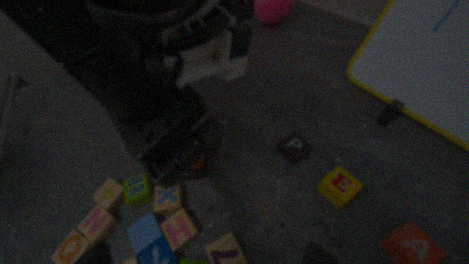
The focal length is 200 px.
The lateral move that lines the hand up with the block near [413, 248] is seventeen centimetres right.
